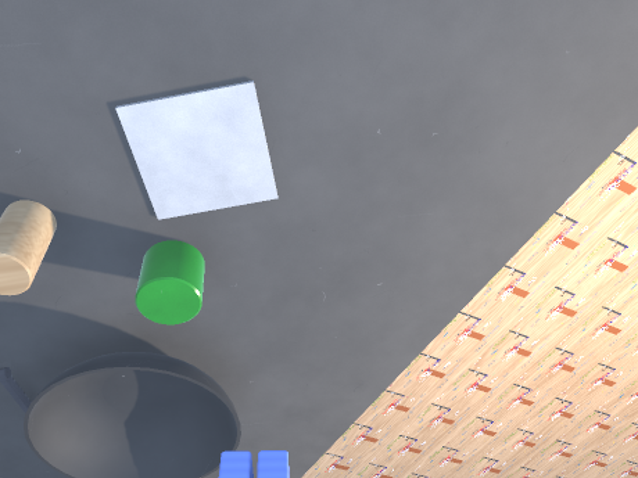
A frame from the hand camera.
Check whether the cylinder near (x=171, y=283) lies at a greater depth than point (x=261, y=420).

No

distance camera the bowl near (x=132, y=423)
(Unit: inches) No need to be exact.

19 inches

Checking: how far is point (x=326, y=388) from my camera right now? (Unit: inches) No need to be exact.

19 inches

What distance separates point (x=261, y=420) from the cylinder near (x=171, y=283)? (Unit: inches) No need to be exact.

9 inches

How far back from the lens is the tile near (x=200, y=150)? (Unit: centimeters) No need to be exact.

32 centimeters

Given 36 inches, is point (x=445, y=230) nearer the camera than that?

Yes

